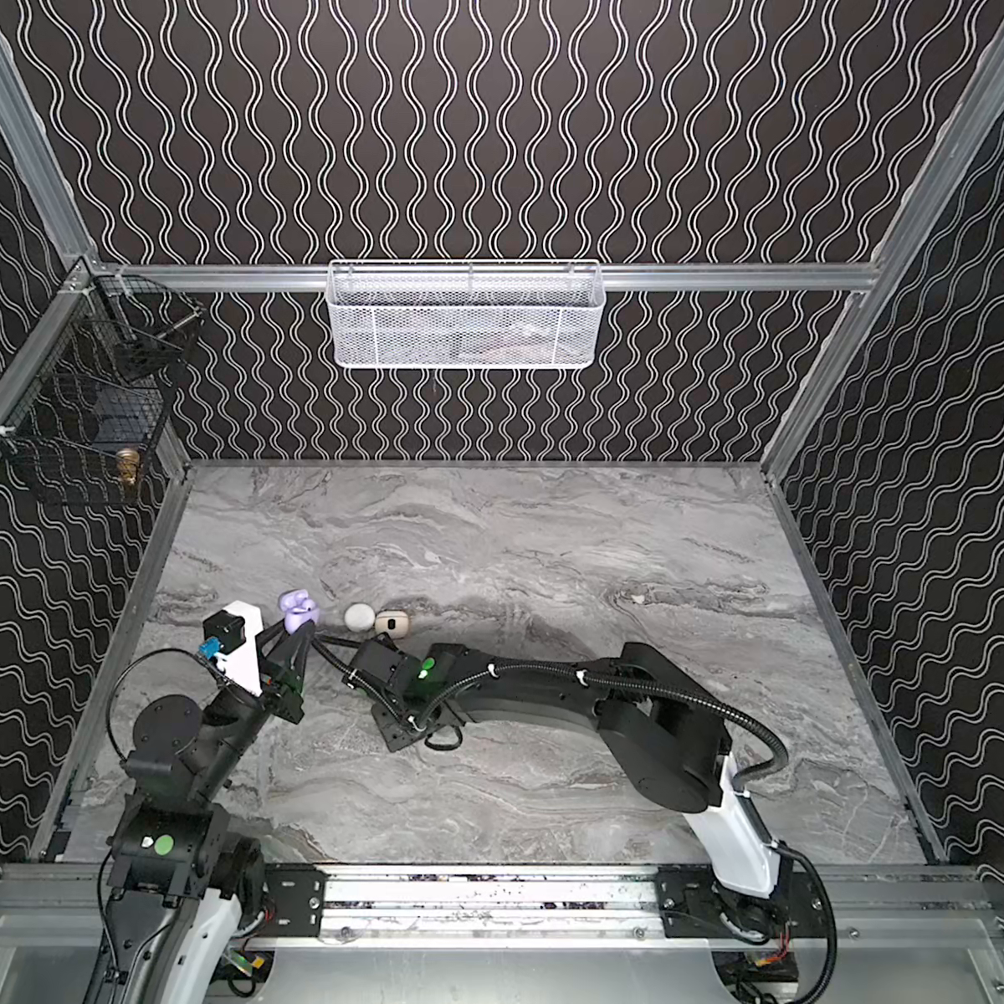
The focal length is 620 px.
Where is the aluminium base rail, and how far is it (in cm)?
(33, 903), 77.7 cm
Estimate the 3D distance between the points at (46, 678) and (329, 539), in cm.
46.8
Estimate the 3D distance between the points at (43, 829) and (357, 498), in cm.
69.2
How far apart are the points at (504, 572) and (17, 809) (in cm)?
76.7
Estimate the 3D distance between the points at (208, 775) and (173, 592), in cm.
53.1
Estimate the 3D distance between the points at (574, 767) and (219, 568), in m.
0.660
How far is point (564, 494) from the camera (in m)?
1.189
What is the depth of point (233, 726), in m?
0.608
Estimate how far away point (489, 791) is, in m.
0.850
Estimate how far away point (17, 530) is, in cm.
80.0
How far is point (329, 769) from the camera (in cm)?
86.8
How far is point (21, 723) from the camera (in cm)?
81.4
